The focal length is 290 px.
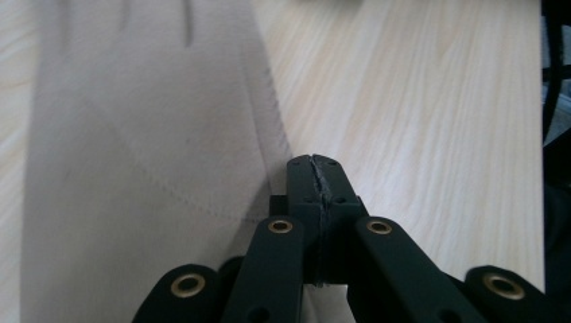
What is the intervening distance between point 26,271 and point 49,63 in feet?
0.291

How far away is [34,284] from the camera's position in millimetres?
97

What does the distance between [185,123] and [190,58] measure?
37 mm

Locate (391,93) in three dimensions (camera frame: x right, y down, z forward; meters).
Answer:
(0.057, -0.037, 0.158)

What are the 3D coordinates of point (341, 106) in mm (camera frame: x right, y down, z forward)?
(28, -28, 149)

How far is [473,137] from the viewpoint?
0.513ft

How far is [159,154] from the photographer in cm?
12.3

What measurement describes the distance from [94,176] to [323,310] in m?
0.099

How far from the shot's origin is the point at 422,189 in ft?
0.454

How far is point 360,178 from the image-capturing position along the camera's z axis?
0.135 metres

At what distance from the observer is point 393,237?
68 millimetres

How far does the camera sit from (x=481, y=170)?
0.488 feet

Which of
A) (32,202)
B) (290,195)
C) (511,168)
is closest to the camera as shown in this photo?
(290,195)

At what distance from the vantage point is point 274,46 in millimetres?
157

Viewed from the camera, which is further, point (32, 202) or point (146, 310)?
point (32, 202)

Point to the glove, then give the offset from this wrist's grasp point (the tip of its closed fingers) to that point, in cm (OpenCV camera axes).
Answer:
(148, 135), offset (-6.8, -1.9, 1.1)

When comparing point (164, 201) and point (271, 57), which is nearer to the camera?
point (164, 201)

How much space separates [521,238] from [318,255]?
0.118 metres
